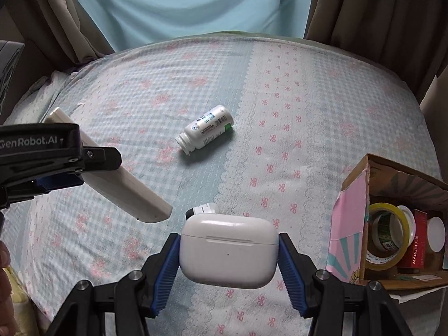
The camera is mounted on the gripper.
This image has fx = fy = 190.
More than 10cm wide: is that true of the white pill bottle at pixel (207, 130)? No.
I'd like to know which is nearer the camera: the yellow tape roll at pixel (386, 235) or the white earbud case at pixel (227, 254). Pretty sure it's the white earbud case.
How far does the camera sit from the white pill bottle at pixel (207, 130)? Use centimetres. The white pill bottle at pixel (207, 130) sits about 32.3cm away.
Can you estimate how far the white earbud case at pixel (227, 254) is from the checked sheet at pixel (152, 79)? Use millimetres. 555mm or so.
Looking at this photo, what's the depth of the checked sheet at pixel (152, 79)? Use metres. Estimated at 0.464m.
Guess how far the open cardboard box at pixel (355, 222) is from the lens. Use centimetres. I'd say 20.3cm.
